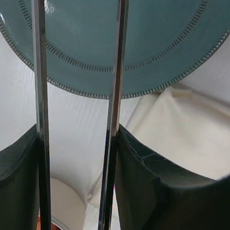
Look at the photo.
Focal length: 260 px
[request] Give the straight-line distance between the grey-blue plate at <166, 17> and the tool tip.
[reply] Around 0.137 metres to the grey-blue plate at <166, 17>.
